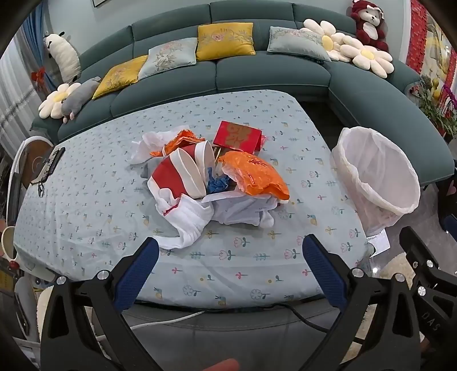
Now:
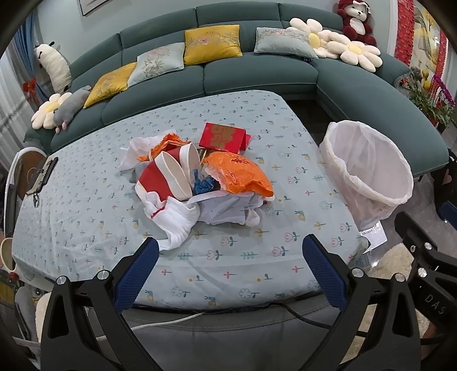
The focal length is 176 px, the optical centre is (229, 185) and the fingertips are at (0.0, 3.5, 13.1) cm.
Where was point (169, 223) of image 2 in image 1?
[181, 221]
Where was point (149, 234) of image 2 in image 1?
[159, 231]
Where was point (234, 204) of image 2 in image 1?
[250, 205]
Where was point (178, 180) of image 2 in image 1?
[193, 178]
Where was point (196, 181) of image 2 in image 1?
[210, 179]
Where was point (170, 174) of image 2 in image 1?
[186, 172]
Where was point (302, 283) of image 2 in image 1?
[311, 286]
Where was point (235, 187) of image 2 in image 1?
[253, 189]
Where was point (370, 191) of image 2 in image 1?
[379, 199]
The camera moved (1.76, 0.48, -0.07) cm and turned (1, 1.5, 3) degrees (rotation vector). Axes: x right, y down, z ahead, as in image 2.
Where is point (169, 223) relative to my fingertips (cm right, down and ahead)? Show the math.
Same point in image 1: (181, 221)
Lens distortion: too large to triangulate
Estimated depth ≈ 25.5 cm
Right of the camera ≈ -9.2 cm
Down from the camera ≈ 5.9 cm
Offset = (right, down, depth) − fingertips = (-9.2, 5.9, 25.5) − (0.0, 3.5, 13.1) = (-9.2, 2.4, 12.4) cm
If I closed now, would that point be between the fingertips? no
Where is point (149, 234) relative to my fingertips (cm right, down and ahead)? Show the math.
Same point in image 1: (159, 231)
Lens distortion: too large to triangulate
Estimated depth ≈ 27.6 cm
Right of the camera ≈ -13.9 cm
Down from the camera ≈ 8.6 cm
Offset = (right, down, depth) − fingertips = (-13.9, 8.6, 27.6) − (0.0, 3.5, 13.1) = (-13.9, 5.1, 14.5) cm
If I closed now, would that point be between the fingertips? no
